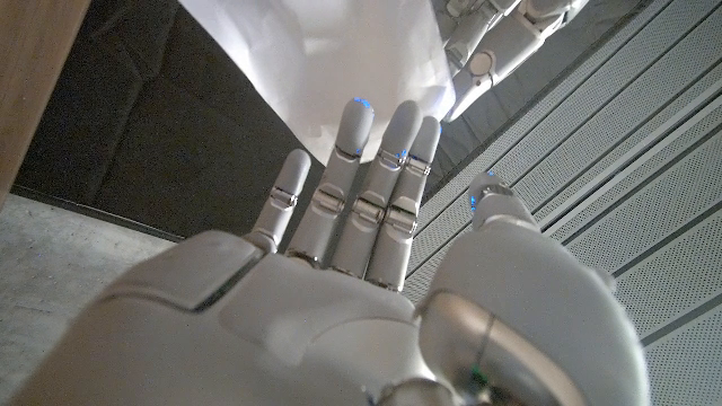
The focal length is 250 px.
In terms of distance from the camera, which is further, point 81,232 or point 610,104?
point 610,104

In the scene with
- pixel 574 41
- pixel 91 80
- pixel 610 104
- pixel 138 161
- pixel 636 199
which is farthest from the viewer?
pixel 610 104

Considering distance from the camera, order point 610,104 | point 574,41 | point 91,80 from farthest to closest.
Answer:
point 610,104 > point 574,41 > point 91,80

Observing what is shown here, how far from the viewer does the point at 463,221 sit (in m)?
1.473

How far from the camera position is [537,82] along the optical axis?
69.0cm

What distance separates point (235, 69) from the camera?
1.642 ft

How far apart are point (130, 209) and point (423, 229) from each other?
4.474 ft

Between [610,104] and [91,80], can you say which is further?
[610,104]

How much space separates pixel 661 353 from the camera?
32.22 inches

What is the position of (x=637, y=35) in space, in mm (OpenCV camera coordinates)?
(1335, -799, 1231)

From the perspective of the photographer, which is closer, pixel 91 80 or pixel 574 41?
pixel 91 80

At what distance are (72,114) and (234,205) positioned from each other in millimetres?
329

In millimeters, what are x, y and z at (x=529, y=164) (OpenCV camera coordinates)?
(865, -233, 1322)

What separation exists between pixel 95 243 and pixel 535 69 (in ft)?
3.928

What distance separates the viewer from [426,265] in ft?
4.937

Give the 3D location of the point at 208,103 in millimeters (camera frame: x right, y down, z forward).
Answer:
(-329, -210, 525)

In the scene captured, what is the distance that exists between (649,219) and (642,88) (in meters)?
0.603

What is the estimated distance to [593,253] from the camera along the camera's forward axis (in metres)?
1.046

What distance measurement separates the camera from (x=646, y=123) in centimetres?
113.2

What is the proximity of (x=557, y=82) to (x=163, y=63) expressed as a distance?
949mm

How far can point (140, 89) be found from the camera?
482 millimetres

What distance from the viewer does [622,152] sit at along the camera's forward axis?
1.141m

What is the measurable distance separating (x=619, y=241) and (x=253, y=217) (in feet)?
4.577
